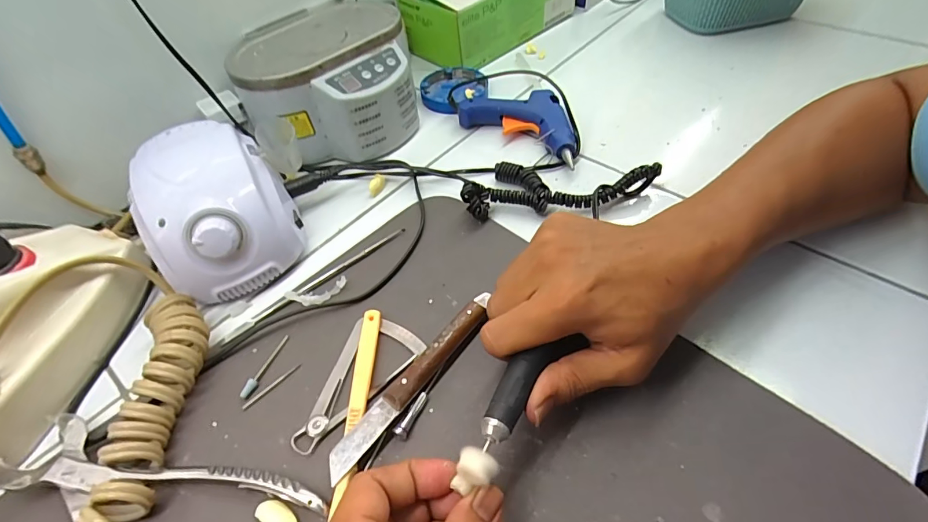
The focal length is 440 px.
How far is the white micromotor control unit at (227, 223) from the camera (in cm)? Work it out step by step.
Edge pixels: (171, 127), (254, 293)
Physical size ≈ 15.0 cm
Size in the image = √((254 - 171)² + (293 - 127)²) = 186 px
Distance = focal length × physical size / size in the image = 440 × 15.0 / 186 = 35.5 cm
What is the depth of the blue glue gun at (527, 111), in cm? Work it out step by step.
Edge pixels: (457, 101), (578, 148)
Physical size ≈ 13.3 cm
Size in the image = √((578 - 457)² + (148 - 101)²) = 130 px
Distance = focal length × physical size / size in the image = 440 × 13.3 / 130 = 45.0 cm
